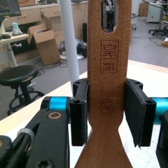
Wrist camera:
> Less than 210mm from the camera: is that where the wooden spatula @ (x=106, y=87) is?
Yes
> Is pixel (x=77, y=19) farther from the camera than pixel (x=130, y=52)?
Yes
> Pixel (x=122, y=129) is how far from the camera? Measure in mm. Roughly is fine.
394mm
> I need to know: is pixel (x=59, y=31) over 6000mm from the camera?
No
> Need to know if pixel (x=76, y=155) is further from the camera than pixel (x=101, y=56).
Yes
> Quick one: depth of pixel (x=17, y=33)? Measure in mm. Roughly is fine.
1590mm
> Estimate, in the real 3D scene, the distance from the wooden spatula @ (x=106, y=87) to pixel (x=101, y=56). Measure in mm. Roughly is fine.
18mm
